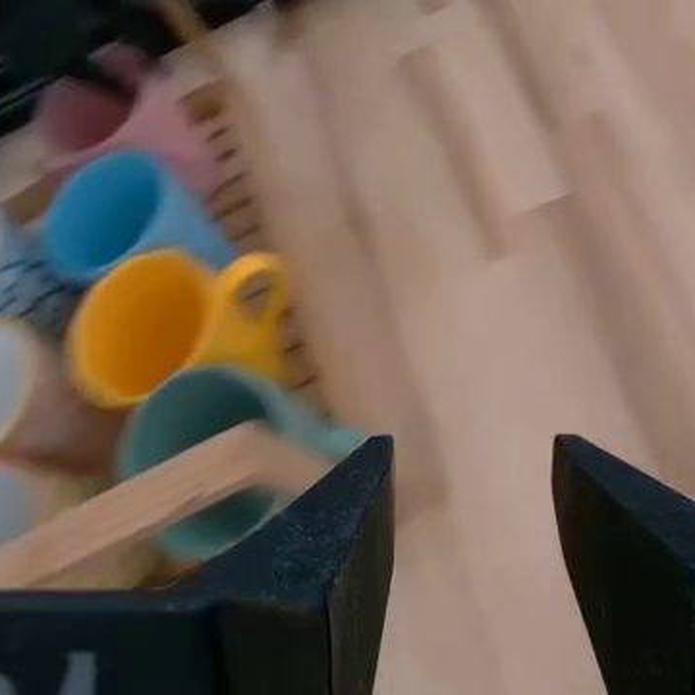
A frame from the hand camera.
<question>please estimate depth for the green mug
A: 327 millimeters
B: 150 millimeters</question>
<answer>A</answer>
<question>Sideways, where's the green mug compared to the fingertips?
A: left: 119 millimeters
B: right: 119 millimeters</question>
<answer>A</answer>
